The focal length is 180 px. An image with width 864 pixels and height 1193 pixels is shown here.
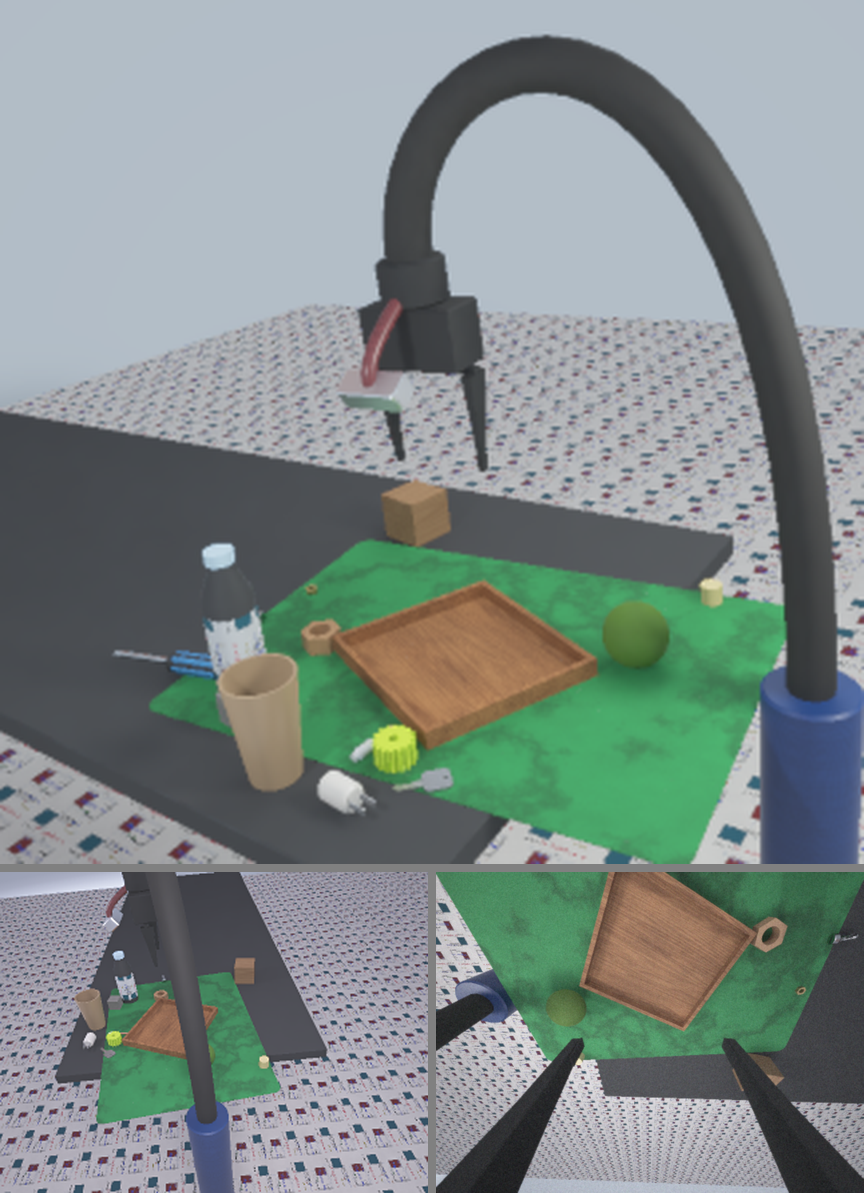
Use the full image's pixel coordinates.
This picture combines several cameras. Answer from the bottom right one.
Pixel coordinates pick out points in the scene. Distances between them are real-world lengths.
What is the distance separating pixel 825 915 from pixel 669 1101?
6.232ft

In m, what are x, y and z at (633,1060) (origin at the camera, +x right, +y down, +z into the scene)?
(-0.041, 0.070, 0.446)

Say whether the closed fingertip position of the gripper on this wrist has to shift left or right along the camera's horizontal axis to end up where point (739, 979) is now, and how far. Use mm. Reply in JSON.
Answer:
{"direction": "right", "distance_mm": 158}

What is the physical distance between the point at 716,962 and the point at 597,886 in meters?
0.209

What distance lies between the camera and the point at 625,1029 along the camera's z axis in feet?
1.277

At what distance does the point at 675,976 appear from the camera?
1.031 ft

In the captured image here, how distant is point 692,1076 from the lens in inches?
18.69

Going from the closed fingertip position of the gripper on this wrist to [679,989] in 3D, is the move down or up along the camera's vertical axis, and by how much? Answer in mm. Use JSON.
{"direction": "up", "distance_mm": 85}

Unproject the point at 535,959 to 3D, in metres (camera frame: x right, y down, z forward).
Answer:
(-0.196, -0.126, 0.307)

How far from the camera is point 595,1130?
7.762 feet

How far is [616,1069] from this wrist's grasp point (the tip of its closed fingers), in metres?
0.375

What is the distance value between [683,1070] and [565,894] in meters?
0.417

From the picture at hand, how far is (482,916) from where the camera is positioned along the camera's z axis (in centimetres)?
27.2

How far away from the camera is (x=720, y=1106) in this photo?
1.953 m

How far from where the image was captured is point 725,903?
0.833 ft

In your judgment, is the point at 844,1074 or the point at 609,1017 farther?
the point at 844,1074

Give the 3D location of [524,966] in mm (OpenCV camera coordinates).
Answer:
(-222, -116, 315)

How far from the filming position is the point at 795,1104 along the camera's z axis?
1886 mm

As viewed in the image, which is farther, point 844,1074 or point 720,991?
point 844,1074

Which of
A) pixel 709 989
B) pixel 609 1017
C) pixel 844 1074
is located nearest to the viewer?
pixel 709 989

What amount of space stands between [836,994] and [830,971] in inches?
2.18

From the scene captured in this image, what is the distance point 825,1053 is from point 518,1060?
2.011 m

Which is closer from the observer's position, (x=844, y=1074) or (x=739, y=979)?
(x=739, y=979)

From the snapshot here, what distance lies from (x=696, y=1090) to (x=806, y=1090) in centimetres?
30.0

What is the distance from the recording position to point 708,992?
0.314 meters

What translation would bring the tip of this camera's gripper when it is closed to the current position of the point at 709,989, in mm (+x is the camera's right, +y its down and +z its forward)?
(103, -82, 198)

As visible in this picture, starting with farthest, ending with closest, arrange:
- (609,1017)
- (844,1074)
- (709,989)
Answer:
(844,1074), (609,1017), (709,989)
